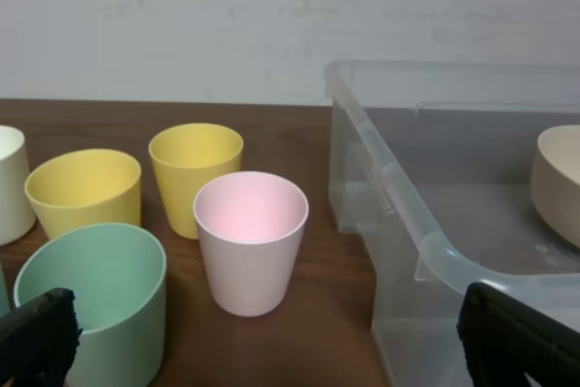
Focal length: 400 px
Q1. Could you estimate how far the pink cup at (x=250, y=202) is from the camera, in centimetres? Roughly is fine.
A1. Around 30 cm

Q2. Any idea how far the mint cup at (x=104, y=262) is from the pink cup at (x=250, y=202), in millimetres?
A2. Around 109 mm

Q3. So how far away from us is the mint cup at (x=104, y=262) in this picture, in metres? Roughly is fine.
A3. Around 0.25 m

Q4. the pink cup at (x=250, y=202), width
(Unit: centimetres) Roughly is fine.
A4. Around 6 cm

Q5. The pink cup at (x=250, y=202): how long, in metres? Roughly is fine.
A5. Around 0.10 m

